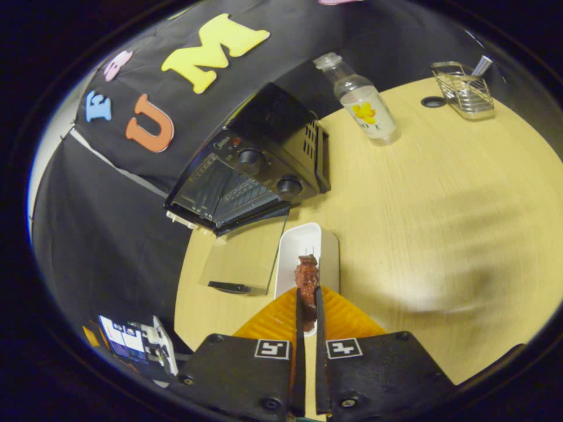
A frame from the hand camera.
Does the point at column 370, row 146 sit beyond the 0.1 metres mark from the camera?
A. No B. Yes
B.
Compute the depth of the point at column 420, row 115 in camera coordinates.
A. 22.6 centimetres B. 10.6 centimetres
A.
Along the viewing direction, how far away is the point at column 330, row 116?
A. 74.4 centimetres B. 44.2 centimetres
B.
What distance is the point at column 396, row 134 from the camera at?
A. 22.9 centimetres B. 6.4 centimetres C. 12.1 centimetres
A.
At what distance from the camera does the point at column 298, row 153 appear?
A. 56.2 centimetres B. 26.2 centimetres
B.
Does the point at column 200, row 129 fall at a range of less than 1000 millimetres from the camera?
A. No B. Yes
B.
